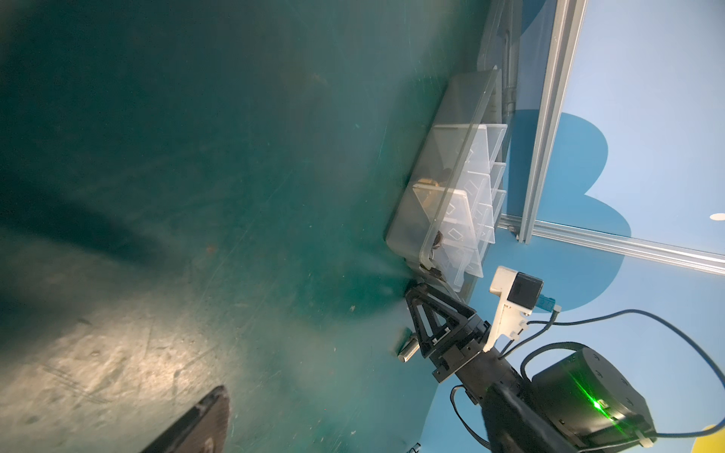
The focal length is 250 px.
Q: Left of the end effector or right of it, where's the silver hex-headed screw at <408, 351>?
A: right
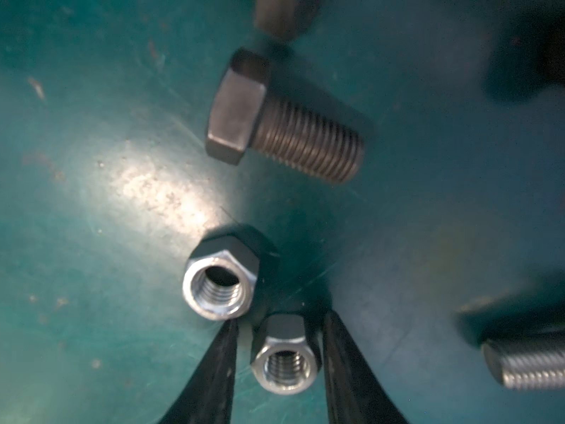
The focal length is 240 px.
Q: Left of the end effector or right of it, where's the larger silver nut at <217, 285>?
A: left
